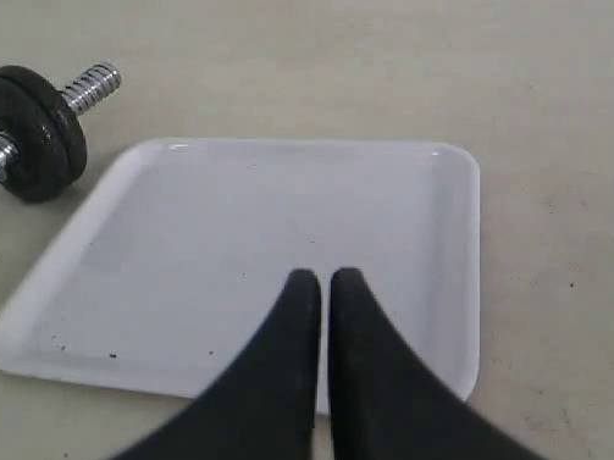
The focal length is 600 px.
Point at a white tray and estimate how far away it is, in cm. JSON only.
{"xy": [165, 272], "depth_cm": 36.1}
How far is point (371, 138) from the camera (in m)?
0.440
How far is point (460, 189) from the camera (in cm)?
38.2
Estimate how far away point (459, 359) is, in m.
0.288
